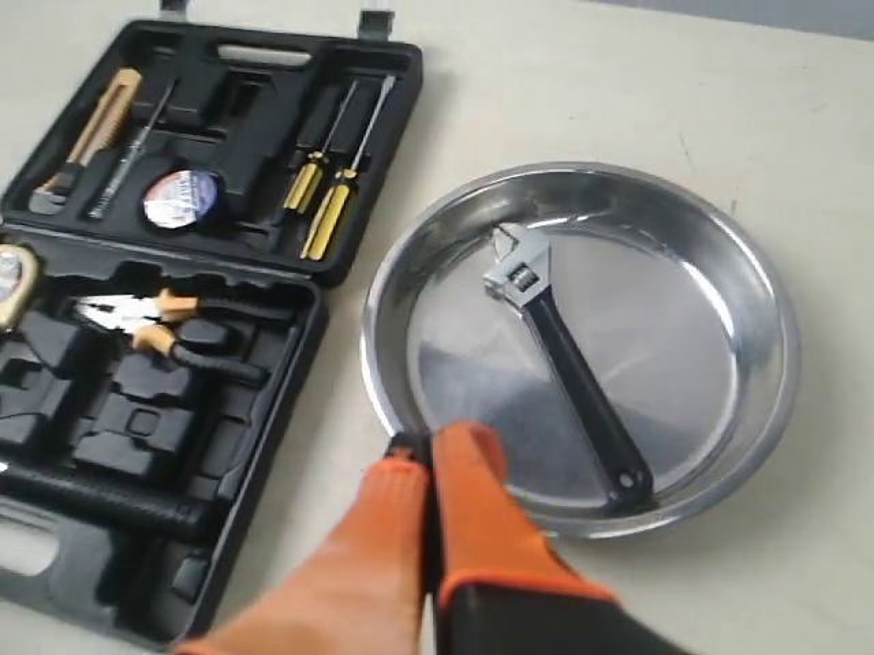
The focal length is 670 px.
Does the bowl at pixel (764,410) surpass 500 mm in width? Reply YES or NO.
NO
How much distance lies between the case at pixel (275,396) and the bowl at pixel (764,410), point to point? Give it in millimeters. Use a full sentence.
distance from the case at pixel (275,396) to the bowl at pixel (764,410) is roughly 267 mm
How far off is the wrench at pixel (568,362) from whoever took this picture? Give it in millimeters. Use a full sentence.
The distance between the lens and the wrench at pixel (568,362) is 396 mm.
